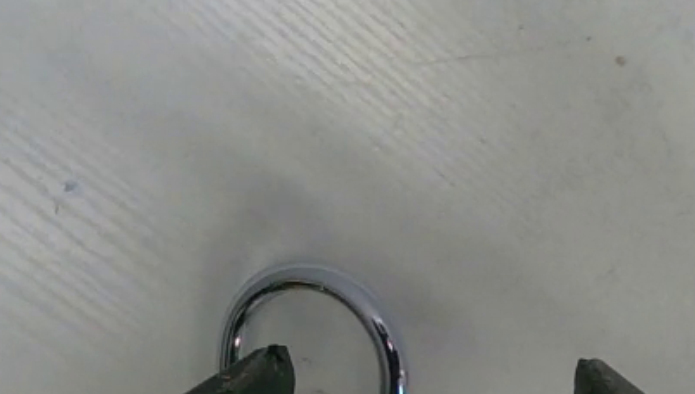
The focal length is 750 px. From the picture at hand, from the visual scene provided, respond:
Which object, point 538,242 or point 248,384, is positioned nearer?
point 248,384

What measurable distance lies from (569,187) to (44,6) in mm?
144

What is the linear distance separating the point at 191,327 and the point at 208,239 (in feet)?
0.08

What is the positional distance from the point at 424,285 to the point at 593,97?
0.07 m

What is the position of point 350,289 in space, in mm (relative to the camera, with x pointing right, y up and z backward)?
(1, -26, -211)

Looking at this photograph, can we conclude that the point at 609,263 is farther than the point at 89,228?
Yes

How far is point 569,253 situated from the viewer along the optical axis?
0.22 meters

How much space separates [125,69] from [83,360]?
0.249ft

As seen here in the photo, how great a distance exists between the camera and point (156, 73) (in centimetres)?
19.8

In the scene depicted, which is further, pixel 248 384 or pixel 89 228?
pixel 89 228

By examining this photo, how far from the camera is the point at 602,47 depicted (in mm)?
212

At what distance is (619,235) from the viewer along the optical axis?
22.0 centimetres

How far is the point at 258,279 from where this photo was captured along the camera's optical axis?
20.5 cm

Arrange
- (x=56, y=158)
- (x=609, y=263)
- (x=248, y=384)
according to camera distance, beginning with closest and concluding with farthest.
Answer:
1. (x=248, y=384)
2. (x=56, y=158)
3. (x=609, y=263)

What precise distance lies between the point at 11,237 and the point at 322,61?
9.0 cm

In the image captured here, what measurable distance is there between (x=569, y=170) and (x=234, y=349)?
10.8cm

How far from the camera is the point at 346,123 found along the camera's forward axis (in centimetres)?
20.6

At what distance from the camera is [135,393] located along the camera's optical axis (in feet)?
0.68

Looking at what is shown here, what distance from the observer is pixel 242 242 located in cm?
20.6

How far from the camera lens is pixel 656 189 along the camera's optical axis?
0.22 meters

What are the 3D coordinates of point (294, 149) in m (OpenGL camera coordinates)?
(-0.013, 0.012, -0.205)

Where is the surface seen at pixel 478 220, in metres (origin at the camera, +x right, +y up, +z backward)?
(0.038, -0.007, -0.214)

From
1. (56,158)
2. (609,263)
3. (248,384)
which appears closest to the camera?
(248,384)
